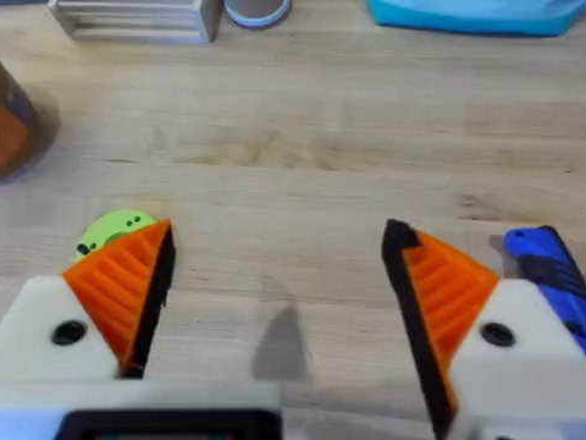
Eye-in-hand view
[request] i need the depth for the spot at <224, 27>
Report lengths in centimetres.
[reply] 53.7 cm
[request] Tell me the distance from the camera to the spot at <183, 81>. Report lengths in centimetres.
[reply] 51.1 cm
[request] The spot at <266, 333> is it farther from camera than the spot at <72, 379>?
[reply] yes
